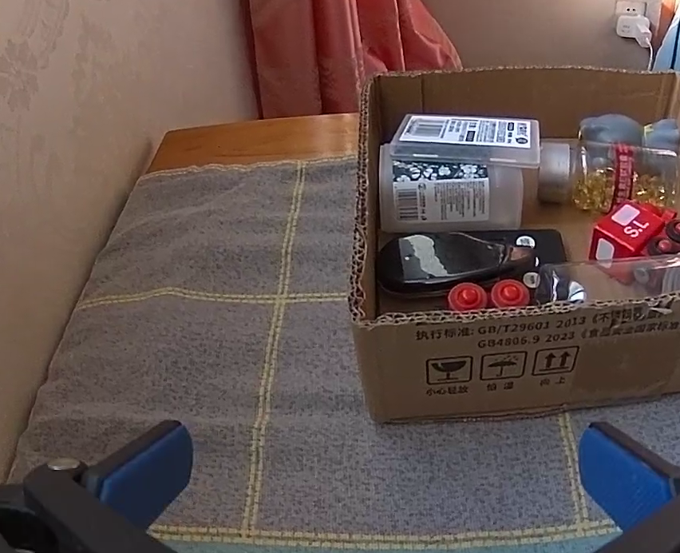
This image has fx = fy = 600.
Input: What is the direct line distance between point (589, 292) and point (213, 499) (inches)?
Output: approx. 8.1in
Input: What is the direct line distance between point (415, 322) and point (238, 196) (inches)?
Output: approx. 9.2in
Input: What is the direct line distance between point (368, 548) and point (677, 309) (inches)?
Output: approx. 6.8in
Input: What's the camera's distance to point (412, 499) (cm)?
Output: approx. 26.2cm
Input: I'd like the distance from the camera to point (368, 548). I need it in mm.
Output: approx. 247mm
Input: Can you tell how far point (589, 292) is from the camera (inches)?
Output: approx. 10.4in
